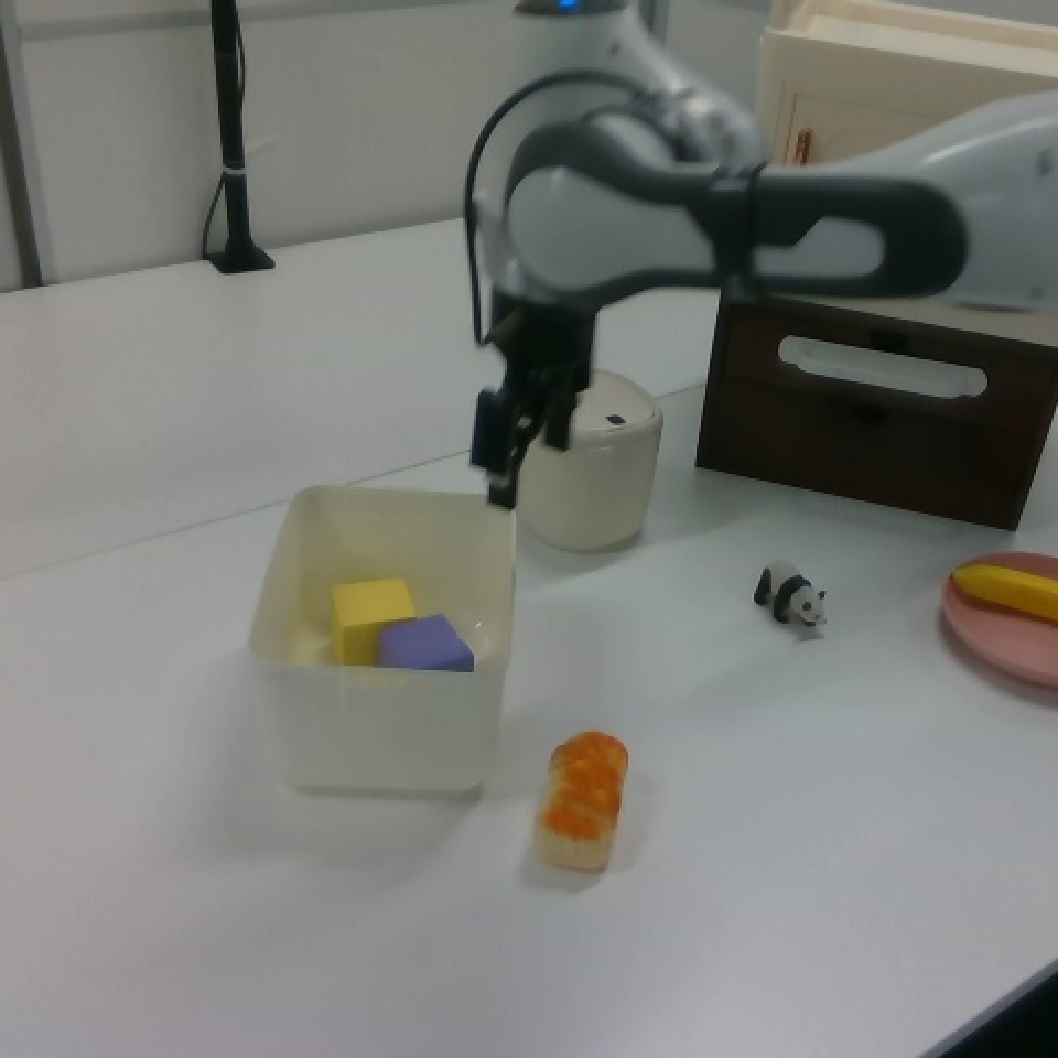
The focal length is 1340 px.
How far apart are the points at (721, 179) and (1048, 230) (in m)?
0.16
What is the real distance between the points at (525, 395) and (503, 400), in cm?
2.7
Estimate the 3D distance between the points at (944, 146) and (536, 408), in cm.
37.1
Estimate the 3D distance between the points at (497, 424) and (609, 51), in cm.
25.3
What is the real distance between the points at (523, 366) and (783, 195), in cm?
29.3
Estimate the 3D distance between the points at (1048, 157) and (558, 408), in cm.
46.8
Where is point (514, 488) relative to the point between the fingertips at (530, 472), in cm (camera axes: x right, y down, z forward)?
-0.8, 1.3, -5.2
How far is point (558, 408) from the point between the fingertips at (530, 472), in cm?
5.4
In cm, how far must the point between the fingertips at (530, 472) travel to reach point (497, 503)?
5.5
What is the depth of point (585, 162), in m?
0.70
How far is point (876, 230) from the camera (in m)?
0.64
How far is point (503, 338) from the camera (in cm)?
90.4
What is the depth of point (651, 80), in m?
0.77
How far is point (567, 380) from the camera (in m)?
0.96
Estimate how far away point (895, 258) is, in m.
0.65
